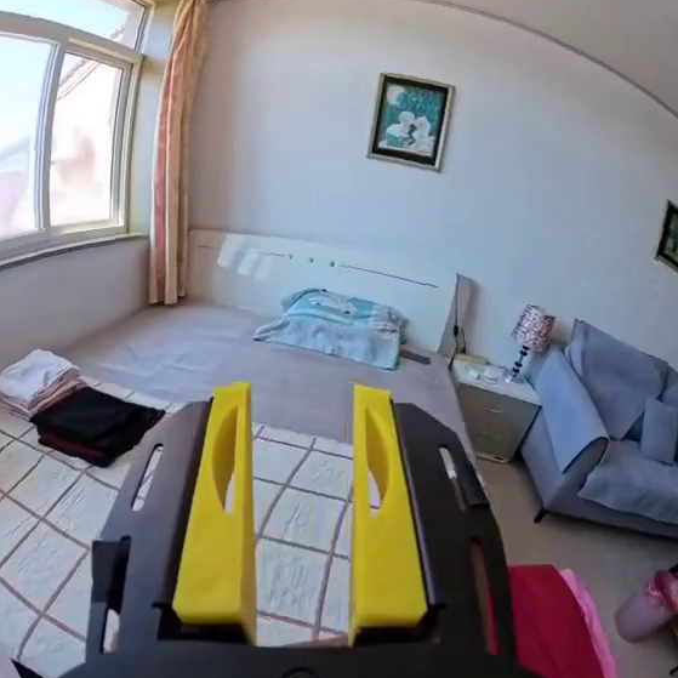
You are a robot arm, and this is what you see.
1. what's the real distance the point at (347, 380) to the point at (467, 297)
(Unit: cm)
Approx. 130 cm
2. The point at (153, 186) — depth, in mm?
Approx. 2146 mm
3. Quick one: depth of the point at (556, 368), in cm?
Approx. 219 cm
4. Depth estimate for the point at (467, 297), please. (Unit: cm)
Approx. 253 cm
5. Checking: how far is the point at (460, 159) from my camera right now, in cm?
Approx. 230 cm
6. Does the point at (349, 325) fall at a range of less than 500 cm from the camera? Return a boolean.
True
